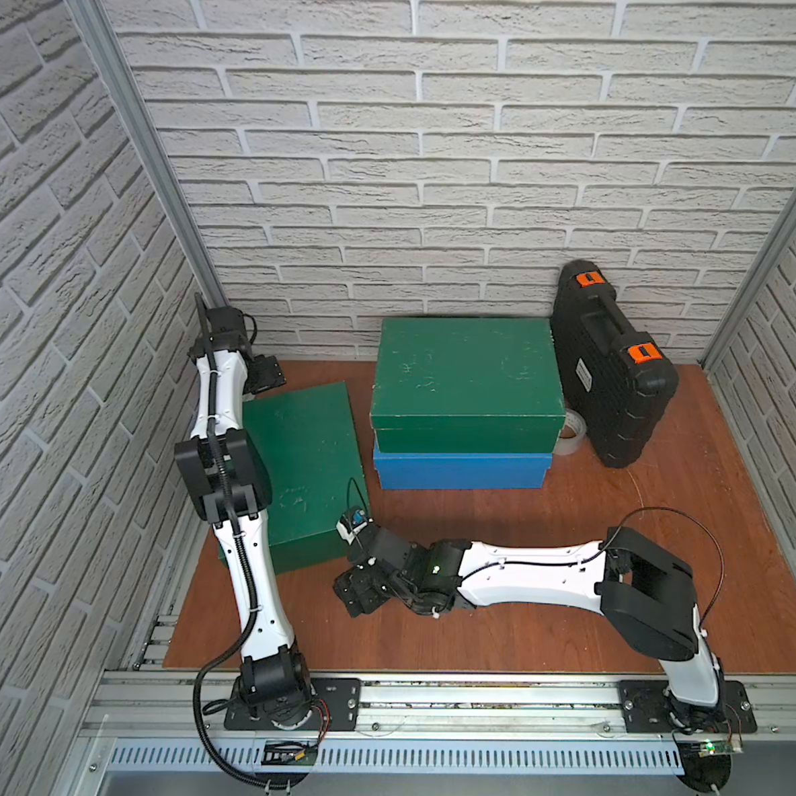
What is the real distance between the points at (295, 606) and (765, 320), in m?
1.119
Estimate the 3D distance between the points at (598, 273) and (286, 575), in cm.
85.3
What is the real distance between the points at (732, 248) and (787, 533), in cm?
60.2
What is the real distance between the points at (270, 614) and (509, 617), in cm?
40.2
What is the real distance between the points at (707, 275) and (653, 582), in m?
0.834
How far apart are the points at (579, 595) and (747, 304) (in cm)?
90.7
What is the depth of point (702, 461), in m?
1.055
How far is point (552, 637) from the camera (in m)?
0.829
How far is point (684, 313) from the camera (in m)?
1.179
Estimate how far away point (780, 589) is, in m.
0.879
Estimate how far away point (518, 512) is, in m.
0.971
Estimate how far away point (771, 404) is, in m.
1.032
